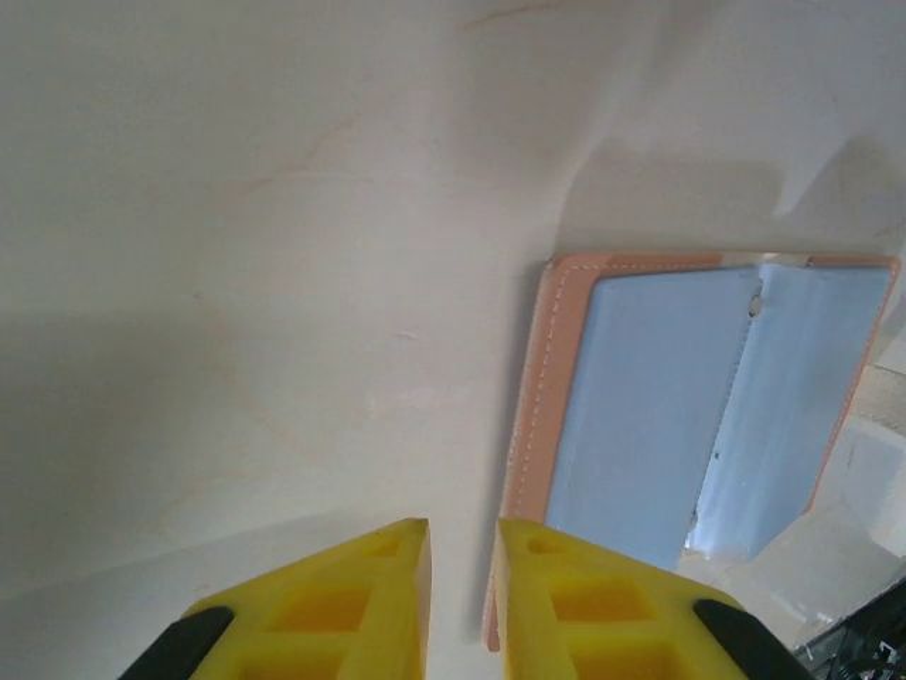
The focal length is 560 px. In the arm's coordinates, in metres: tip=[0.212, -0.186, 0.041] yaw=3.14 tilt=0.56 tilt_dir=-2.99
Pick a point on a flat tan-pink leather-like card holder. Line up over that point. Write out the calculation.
Flat tan-pink leather-like card holder: at (666, 425)
Where the gripper would land: (394, 471)
Error right in the picture ≈ 0.072 m
Error up in the picture ≈ -0.007 m (measured parallel to the ground, though from here the point appears above the landing spot)
Picture right, in the arm's axes = (cos(yaw), sin(yaw)) = (cos(3.14), sin(3.14)) = (-1.000, 0.002)
Picture up, in the arm's axes = (-sin(yaw), cos(yaw)) = (-0.002, -1.000)
Move = error right * picture right + error up * picture up = 0.072 * (-1.000, 0.002) + (-0.007) * (-0.002, -1.000) = (-0.072, 0.007) m
Target = tip + move = (0.212, -0.186) + (-0.072, 0.007) = (0.140, -0.179) m
Length of the move = sqrt((-0.072)^2 + 0.007^2) = 0.072 m
Already lined up (within 0.02 m)? 0.072 >= 0.02, so no
